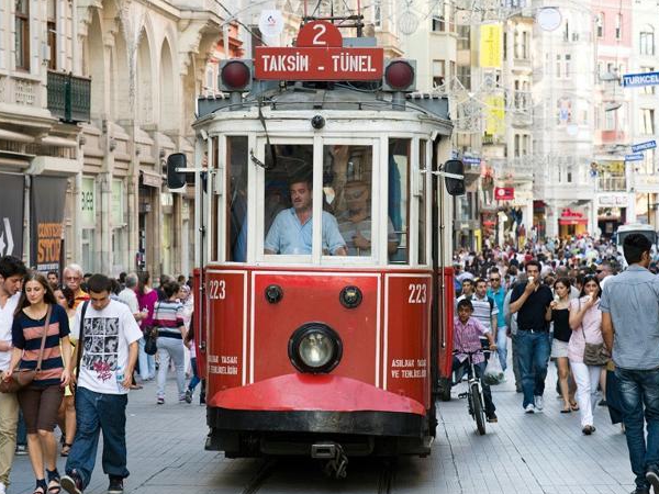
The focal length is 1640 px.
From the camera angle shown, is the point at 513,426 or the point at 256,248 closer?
the point at 256,248

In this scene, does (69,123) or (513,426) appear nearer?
(513,426)

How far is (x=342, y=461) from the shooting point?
12.5 metres

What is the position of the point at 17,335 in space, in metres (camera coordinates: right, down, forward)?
(-2.29, 0.65, 12.05)

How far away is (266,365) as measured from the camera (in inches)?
489

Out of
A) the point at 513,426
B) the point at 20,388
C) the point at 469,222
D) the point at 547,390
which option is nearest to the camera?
the point at 20,388

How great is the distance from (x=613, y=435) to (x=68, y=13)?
731 inches

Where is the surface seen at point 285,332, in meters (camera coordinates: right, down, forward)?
(-0.34, 0.64, 12.41)

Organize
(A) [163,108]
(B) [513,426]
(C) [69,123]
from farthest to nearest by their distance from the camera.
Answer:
1. (A) [163,108]
2. (C) [69,123]
3. (B) [513,426]

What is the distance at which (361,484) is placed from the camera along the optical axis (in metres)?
13.2

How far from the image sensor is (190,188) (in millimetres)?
44430

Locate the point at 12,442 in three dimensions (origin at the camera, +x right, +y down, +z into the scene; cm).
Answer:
(-233, 144, 1209)

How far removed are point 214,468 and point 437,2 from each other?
22521 millimetres

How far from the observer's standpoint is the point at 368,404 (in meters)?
12.2

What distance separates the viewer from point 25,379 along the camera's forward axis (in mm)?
11909

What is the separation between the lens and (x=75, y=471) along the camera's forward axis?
39.9ft

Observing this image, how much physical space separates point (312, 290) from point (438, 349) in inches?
61.8

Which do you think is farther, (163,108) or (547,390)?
(163,108)

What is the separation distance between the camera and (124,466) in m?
12.4

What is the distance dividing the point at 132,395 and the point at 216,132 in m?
10.6

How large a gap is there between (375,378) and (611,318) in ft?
5.99

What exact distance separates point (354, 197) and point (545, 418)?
704 cm

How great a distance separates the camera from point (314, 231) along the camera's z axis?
12.4m
